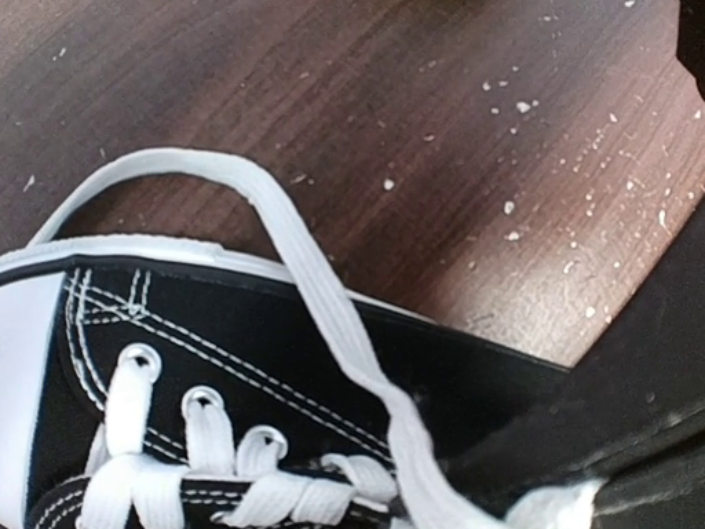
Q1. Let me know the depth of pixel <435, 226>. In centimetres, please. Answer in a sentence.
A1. The distance from the camera to pixel <435, 226> is 14.4 cm.

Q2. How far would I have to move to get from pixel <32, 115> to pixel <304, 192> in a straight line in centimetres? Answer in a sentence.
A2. distance from pixel <32, 115> to pixel <304, 192> is roughly 10.0 cm

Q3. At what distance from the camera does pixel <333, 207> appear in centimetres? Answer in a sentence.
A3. From where the picture was taken, pixel <333, 207> is about 13.9 cm away.

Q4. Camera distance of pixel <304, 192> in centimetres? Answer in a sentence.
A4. The distance between the lens and pixel <304, 192> is 13.8 cm.

